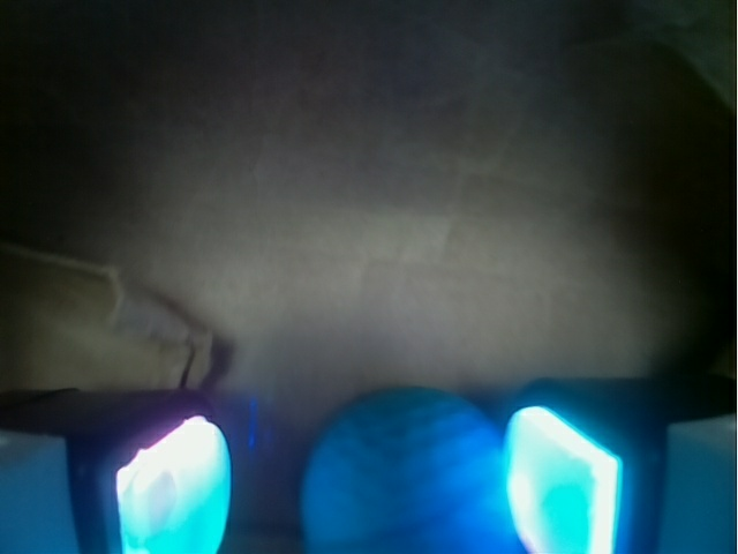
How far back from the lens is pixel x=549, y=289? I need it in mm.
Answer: 91 millimeters
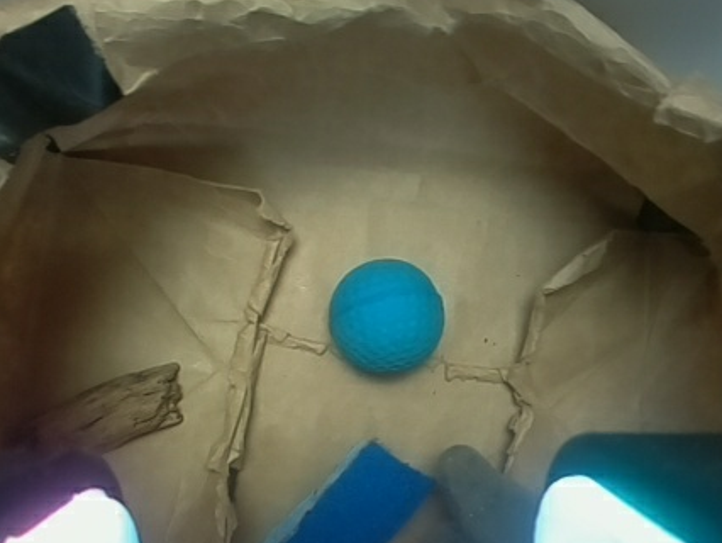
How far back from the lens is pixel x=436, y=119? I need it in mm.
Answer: 220 millimeters
